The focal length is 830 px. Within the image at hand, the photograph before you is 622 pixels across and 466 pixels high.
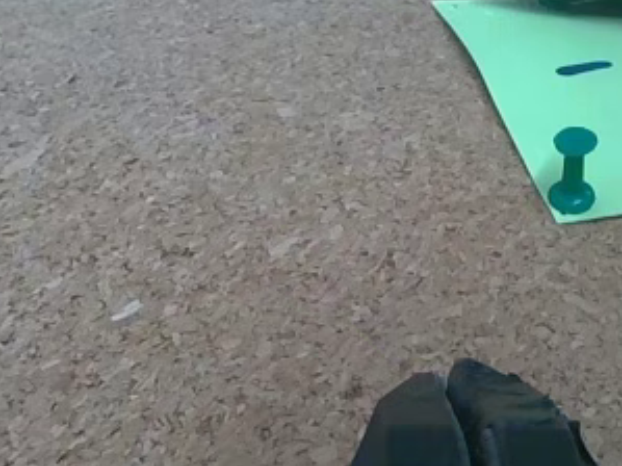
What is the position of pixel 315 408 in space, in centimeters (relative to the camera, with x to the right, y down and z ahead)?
(0.1, 2.3, 10.6)

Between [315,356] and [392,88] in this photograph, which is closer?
[315,356]

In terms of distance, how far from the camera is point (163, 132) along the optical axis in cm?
15.2

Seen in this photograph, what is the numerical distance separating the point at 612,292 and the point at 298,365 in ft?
0.161

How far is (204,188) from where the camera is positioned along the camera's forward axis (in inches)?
5.52

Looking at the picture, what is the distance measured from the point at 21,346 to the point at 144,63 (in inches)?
2.86

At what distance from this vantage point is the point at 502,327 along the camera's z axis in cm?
11.6

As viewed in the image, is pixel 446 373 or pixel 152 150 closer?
pixel 446 373

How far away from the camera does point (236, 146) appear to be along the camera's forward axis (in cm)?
14.8

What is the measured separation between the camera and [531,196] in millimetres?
137

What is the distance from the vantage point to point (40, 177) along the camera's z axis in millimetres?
143

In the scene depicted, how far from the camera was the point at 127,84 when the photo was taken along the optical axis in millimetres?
164

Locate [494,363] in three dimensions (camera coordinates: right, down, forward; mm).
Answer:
(25, 18, 111)

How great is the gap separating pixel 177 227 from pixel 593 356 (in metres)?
0.067

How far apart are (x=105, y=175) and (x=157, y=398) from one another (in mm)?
49

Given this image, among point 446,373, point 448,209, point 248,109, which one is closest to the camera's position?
point 446,373

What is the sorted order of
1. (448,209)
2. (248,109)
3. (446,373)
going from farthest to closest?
(248,109), (448,209), (446,373)

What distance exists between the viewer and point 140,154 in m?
0.147

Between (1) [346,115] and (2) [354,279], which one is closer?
(2) [354,279]

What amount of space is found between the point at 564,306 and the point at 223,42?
0.305 feet

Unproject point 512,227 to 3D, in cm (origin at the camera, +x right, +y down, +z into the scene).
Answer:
(3.3, -0.1, 13.2)

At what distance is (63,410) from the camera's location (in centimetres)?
10.7
